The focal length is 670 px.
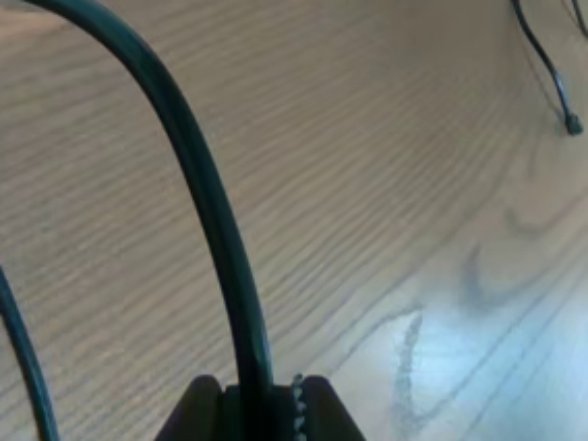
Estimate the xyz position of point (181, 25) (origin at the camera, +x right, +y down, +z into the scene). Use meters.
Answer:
(-0.044, -0.075, 0.254)

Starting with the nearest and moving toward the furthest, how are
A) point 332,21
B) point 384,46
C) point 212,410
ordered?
1. point 212,410
2. point 332,21
3. point 384,46

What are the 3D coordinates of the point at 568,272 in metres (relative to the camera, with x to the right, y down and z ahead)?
(0.193, 0.036, 0.487)

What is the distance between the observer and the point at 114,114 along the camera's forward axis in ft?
0.739

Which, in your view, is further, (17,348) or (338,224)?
(338,224)

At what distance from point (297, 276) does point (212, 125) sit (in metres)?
0.072

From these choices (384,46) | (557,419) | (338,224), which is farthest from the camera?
(557,419)

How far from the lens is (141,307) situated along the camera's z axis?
0.730 feet

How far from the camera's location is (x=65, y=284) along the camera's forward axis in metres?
0.203

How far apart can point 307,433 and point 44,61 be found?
170mm

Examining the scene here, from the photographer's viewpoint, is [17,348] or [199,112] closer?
[17,348]

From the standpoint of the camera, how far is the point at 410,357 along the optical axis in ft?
1.084

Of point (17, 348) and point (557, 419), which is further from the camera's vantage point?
point (557, 419)

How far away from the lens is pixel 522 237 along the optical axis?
0.443 metres

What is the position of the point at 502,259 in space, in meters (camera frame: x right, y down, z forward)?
(0.125, 0.023, 0.416)

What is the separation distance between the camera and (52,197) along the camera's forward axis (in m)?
0.204

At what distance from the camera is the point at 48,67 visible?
0.687ft

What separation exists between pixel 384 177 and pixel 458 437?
137 millimetres

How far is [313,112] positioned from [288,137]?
23 mm

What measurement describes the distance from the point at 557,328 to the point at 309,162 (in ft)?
0.829

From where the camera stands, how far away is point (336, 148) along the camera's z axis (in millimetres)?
313

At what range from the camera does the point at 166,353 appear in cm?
22.8

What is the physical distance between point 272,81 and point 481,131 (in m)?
0.187
